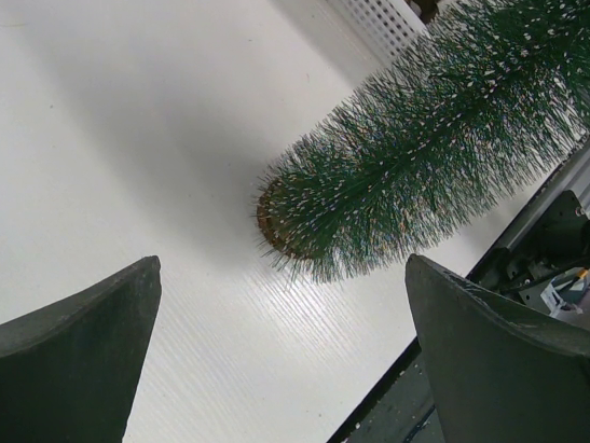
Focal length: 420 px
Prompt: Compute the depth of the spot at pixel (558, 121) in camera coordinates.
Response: 20.7 cm

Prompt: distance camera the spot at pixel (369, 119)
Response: 26.3 cm

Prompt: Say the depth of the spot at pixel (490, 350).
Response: 8.9 cm

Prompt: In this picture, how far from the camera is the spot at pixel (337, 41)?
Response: 49.0 cm

